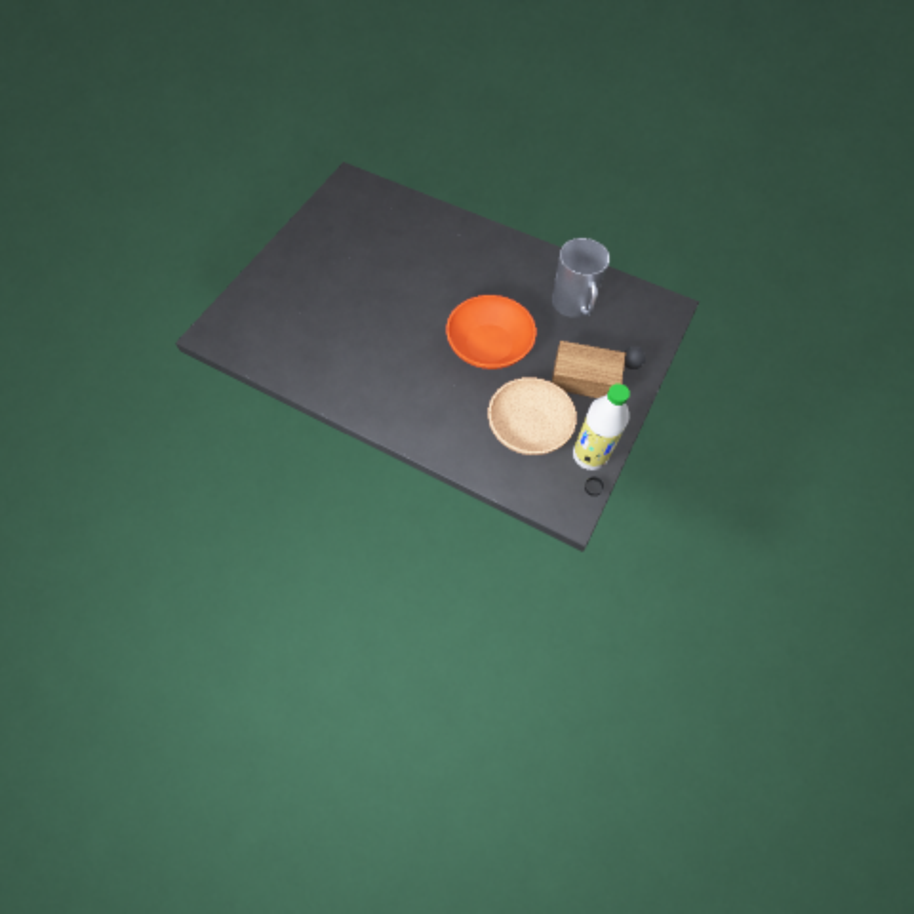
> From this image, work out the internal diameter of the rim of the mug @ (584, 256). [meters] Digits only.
0.087
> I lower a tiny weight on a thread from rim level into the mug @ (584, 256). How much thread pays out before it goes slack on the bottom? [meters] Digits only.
0.118
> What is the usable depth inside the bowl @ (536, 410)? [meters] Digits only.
0.036
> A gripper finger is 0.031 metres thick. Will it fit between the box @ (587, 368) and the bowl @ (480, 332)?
yes
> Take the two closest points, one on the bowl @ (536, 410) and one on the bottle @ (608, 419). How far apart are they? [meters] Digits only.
0.012
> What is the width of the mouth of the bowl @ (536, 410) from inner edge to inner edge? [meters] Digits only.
0.144
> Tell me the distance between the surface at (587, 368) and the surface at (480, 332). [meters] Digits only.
0.220
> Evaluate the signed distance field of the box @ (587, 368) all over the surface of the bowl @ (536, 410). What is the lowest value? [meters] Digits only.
0.014
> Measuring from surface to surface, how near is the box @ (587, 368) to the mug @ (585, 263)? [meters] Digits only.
0.077
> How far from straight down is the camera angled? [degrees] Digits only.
27
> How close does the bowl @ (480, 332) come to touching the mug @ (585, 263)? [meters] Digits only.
0.077
